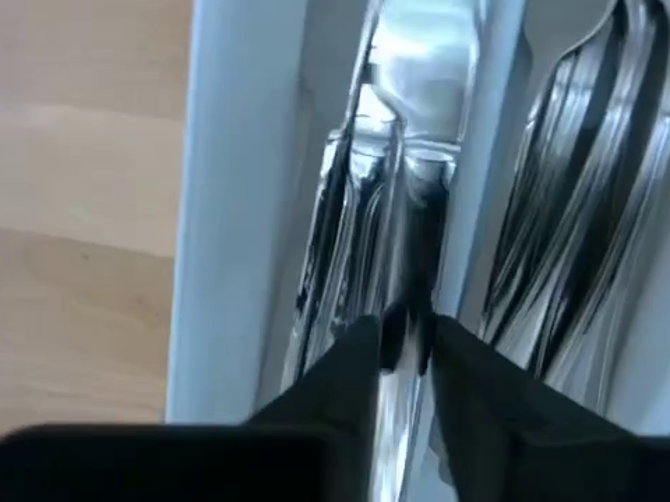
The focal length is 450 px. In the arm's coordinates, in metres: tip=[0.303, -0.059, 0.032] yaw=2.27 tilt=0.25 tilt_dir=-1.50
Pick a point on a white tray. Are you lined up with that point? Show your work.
White tray: at (237, 181)
Spot straight below the gripper: (409, 312)
Error right in the picture ≈ -0.042 m
Error up in the picture ≈ 0.035 m
Picture right, in the arm's axes = (cos(yaw), sin(yaw)) = (cos(2.27), sin(2.27)) = (-0.644, 0.765)
Picture up, in the arm's axes = (-sin(yaw), cos(yaw)) = (-0.765, -0.644)
Move = error right × picture right + error up × picture up = -0.042 × (-0.644, 0.765) + 0.035 × (-0.765, -0.644) = (0.000, -0.055) m
Target = tip + move = (0.303, -0.059) + (0.000, -0.055) = (0.303, -0.114) m
Length of the move = √(0.000² + (-0.055)²) = 0.055 m
Lined up (within 0.02 m)? 0.055 ≥ 0.02, so no
